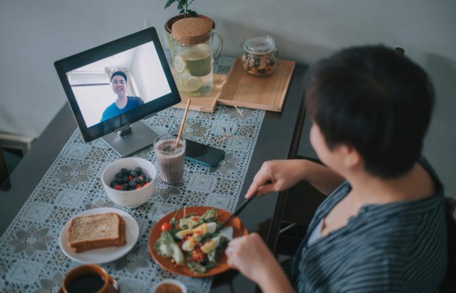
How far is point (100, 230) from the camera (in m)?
1.133
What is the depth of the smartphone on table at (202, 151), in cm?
140.5
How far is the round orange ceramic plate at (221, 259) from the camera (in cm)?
113.5
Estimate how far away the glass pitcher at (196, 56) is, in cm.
159.0
